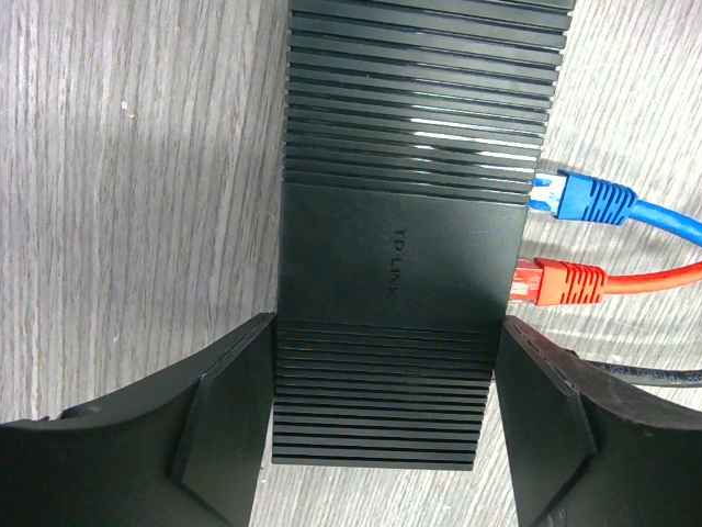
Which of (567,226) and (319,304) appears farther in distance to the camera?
(567,226)

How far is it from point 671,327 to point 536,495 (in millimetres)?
122

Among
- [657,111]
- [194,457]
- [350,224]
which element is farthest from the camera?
[657,111]

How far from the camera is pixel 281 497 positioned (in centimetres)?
19.1

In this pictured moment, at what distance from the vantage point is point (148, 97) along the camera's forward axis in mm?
135

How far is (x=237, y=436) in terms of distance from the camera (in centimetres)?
10.8

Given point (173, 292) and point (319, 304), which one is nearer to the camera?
point (319, 304)

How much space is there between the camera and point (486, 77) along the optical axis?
0.111 metres

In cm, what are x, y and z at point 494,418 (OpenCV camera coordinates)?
(5.7, 6.2, 18.5)

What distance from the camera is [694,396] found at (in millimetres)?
188

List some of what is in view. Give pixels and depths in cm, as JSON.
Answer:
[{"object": "switch", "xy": [393, 253], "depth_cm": 12.7}]

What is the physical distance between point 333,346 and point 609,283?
8.8 centimetres

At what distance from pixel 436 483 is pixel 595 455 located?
0.143 m

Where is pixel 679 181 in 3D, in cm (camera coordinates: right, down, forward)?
(11.4, -2.8, 15.4)

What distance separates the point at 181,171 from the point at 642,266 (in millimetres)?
160

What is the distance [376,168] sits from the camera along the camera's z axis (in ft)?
0.392

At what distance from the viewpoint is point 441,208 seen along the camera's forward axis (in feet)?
0.401

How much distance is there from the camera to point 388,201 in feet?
0.400
